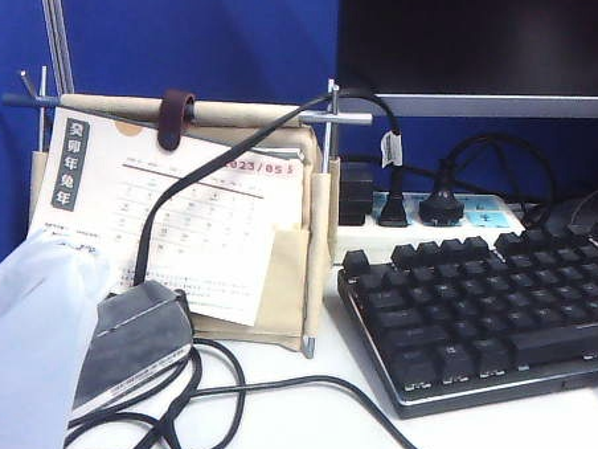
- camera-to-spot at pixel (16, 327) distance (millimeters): 306
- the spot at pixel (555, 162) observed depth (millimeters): 579
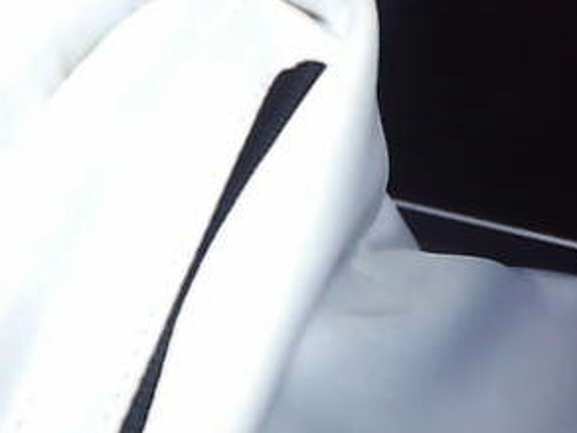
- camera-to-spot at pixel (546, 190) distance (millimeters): 335
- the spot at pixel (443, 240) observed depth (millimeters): 359
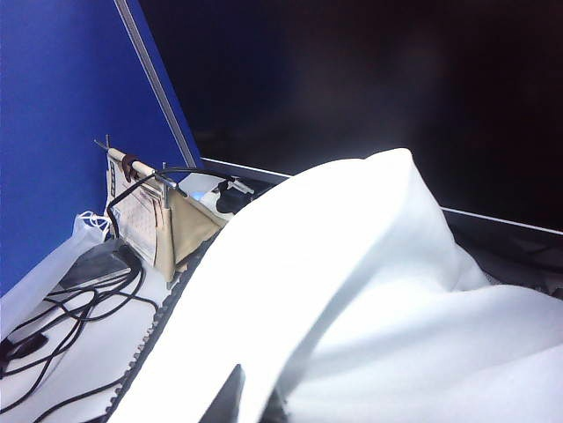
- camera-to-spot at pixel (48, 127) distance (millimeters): 567
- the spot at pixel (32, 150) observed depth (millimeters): 556
